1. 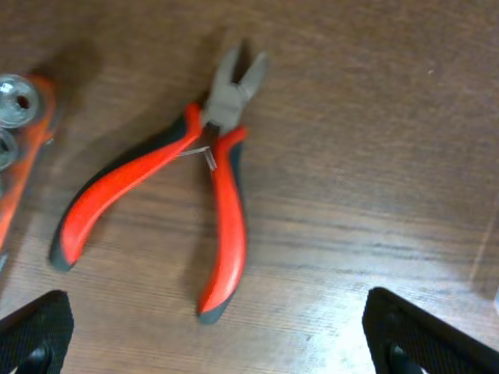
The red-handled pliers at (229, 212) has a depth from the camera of 12.9 cm.
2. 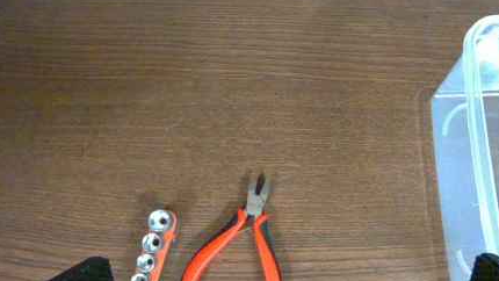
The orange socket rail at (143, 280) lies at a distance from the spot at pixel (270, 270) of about 8.9 cm.
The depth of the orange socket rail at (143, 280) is 27.4 cm.
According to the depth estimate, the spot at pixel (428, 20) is 32.0 cm from the camera.
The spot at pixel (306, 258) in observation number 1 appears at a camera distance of 15.2 cm.
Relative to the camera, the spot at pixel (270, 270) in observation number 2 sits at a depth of 27.0 cm.
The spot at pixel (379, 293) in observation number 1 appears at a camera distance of 9.1 cm.
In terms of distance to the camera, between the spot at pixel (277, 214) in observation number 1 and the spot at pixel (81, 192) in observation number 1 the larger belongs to the spot at pixel (277, 214) in observation number 1.
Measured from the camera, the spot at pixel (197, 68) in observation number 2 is 33.5 cm away.
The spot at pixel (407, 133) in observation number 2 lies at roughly 29.5 cm from the camera.
